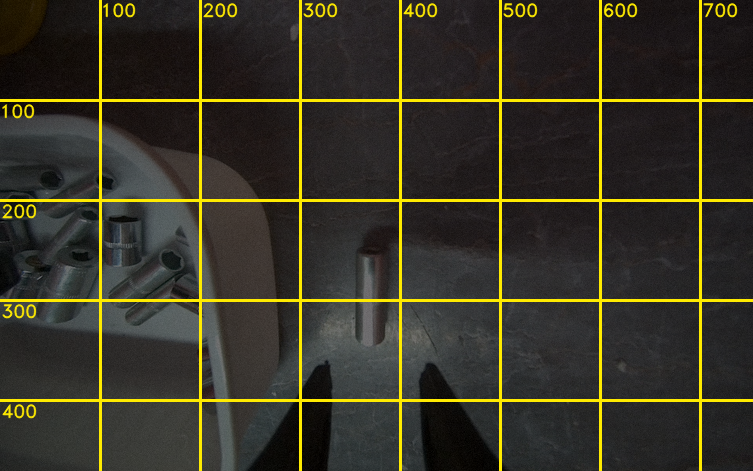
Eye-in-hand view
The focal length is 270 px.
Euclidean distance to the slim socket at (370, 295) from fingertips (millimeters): 47
